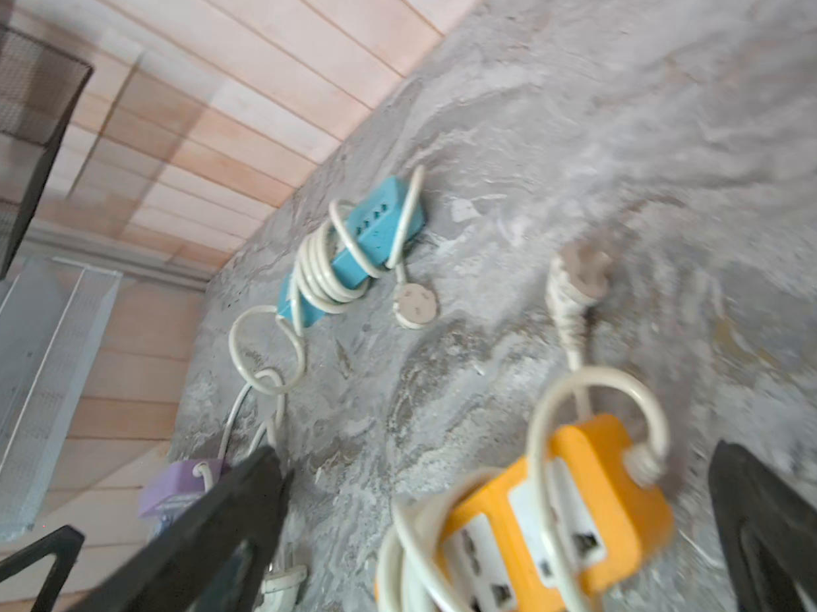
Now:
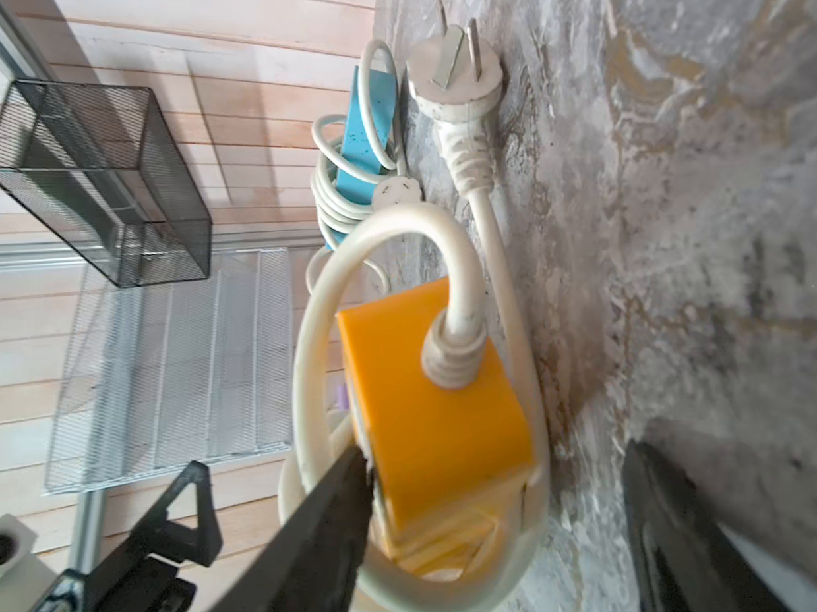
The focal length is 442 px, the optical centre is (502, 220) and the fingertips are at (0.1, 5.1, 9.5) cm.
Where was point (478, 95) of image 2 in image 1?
[595, 292]
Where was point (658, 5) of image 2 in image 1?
[754, 321]
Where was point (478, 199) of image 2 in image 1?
[577, 356]
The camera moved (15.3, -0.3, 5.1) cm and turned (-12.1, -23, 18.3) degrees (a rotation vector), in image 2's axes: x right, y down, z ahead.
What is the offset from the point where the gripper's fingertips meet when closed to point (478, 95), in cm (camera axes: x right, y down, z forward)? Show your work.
Match in image 1: (595, 292)
Lens distortion: small
With the camera's turn undone = (595, 292) rotated by (12.1, 23, -18.3) degrees = (813, 132)
Parallax in x = 813 - 478 = 335 px
Pixels from centre = 813 - 502 = 311 px
Depth = (focal length · move right - pixels from centre · move ahead) / parallax = (442 · 15.3 - 311 · 5.1) / 335 = (6762.6 - 1586.1) / 335 = 5176.5 / 335 = 15.5 cm
Right of the camera ≈ -0.8 cm
Down from the camera ≈ -4.1 cm
Offset = (right, down, depth) - fingertips = (-0.8, -4.1, 15.5) - (0.1, 5.1, 9.5) = (-0.9, -9.2, 6.0) cm
Between the fingers? no
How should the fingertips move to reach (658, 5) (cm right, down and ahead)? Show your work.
Match in image 1: (754, 321)
Lens distortion: small
With the camera's turn undone = (754, 321) rotated by (12.1, 23, -18.3) degrees = (1089, 93)
Parallax in x = 1089 - 658 = 431 px
Pixels from centre = 1089 - 502 = 587 px
Depth = (focal length · move right - pixels from centre · move ahead) / parallax = (442 · 15.3 - 587 · 5.1) / 431 = (6762.6 - 2993.7) / 431 = 3768.9 / 431 = 8.7 cm
Right of the camera ≈ 3.1 cm
Down from the camera ≈ -4.0 cm
Offset = (right, down, depth) - fingertips = (3.1, -4.0, 8.7) - (0.1, 5.1, 9.5) = (3.0, -9.1, -0.8) cm
Between the fingers? no
